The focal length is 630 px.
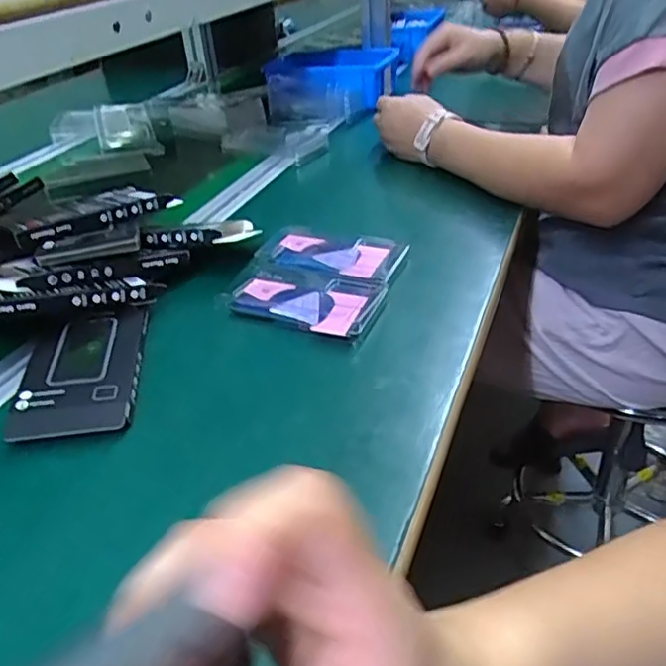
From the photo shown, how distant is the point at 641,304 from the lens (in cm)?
66.6

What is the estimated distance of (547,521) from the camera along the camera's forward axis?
3.639 feet

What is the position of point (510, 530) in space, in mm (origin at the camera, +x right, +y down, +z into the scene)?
(319, 354, 1126)

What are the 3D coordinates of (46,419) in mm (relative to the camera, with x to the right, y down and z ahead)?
(-186, 56, 408)

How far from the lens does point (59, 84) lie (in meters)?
1.278

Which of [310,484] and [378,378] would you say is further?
[378,378]

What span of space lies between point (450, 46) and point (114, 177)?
475mm

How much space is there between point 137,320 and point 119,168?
0.368 metres

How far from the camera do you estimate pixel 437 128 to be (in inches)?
28.32

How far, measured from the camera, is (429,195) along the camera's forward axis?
714mm

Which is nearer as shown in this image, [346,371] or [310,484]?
[310,484]

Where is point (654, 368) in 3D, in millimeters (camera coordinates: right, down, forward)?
(356, 39, 696)

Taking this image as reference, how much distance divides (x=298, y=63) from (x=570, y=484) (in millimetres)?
906

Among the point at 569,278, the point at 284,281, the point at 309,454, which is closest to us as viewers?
the point at 309,454

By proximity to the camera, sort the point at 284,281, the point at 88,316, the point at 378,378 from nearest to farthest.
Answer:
the point at 378,378 → the point at 88,316 → the point at 284,281

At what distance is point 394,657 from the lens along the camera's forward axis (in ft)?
0.583

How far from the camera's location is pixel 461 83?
3.166 feet

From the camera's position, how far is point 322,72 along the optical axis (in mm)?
956

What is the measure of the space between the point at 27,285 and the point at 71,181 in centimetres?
34.2

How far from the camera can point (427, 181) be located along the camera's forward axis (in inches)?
29.28

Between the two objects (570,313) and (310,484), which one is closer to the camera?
(310,484)

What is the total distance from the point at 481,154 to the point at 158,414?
1.468 feet

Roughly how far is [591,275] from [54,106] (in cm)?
113.3
